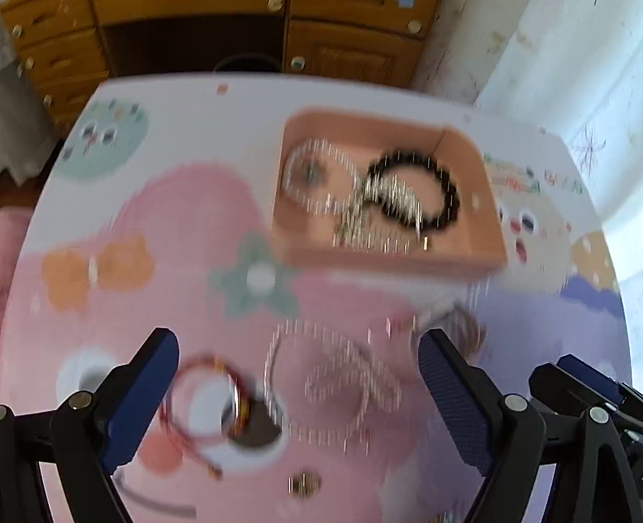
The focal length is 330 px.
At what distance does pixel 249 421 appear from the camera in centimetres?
19.9

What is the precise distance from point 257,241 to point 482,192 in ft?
0.630

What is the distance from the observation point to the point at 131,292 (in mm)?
220

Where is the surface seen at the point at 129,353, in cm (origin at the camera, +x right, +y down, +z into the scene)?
(-13.6, 6.8, 20.2)

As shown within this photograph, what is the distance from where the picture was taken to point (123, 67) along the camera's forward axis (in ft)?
2.357

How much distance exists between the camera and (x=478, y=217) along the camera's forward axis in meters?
0.261

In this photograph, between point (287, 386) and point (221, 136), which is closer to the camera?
point (287, 386)

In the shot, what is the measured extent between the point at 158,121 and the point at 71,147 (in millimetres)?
104

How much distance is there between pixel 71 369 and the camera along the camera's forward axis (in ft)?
0.615

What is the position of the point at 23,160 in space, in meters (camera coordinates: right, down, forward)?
(-1.069, -0.350, 0.787)

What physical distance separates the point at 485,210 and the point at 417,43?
63.0 cm

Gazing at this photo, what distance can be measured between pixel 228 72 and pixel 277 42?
321 mm

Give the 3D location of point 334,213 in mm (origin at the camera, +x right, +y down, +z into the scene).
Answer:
(11, -39, 267)

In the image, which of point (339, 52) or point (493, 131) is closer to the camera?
point (493, 131)

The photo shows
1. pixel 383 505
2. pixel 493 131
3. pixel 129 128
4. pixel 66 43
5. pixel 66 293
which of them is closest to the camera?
pixel 383 505

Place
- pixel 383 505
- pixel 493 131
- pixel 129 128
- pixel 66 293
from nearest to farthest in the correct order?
pixel 383 505, pixel 66 293, pixel 129 128, pixel 493 131

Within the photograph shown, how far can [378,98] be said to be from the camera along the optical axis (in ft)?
1.120

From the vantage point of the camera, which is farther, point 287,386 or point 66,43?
point 66,43

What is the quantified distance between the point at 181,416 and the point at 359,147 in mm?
269

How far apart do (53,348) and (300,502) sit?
0.217 metres

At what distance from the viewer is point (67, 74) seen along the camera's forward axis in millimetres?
638

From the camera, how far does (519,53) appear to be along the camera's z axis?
1.153 feet

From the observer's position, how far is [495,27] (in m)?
0.392
